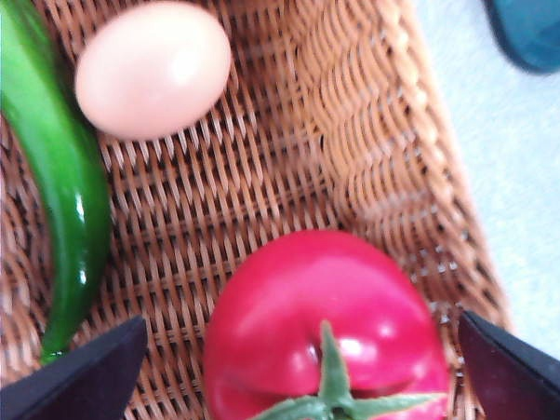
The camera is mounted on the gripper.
In the photo, the tomato at x=321, y=340 appears, relative to the long green pepper, more to the right.
The long green pepper is the target; the vertical direction the pale peach-pink fruit at x=153, y=71 needs to travel in the image is down.
The horizontal direction the pale peach-pink fruit at x=153, y=71 must move in the image to reach the tomato at x=321, y=340 is right.
Vertical direction of the tomato at x=321, y=340 from the long green pepper in the frame: down
